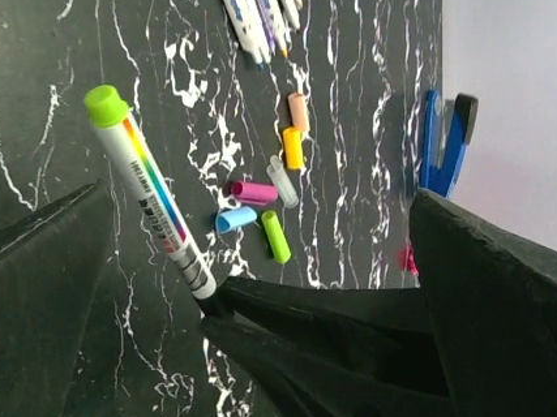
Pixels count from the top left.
Please tell me the depth of the magenta cylindrical cap @ (248, 192) as seen from the camera. Use inches.
13.5 inches
